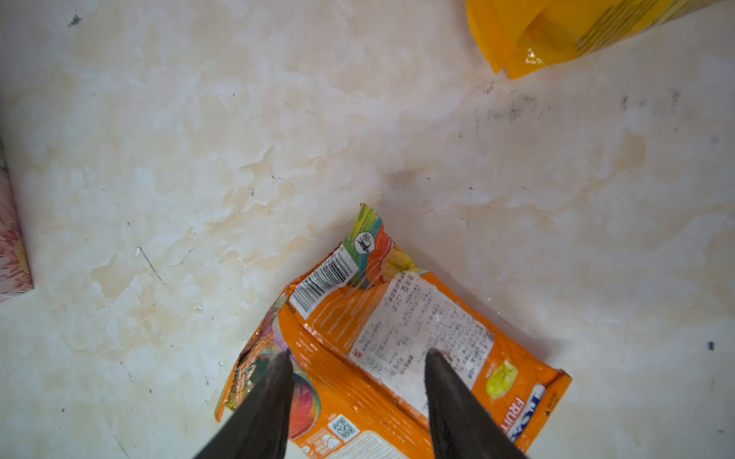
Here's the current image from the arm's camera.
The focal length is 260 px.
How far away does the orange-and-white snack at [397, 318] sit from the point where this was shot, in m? roughly 0.126 m
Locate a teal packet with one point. no teal packet visible
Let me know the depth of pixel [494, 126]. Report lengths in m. roughly 0.149 m
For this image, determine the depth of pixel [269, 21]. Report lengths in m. roughly 0.174 m
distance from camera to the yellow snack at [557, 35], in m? roughly 0.119 m
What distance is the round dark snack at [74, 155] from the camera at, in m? round dark snack not visible
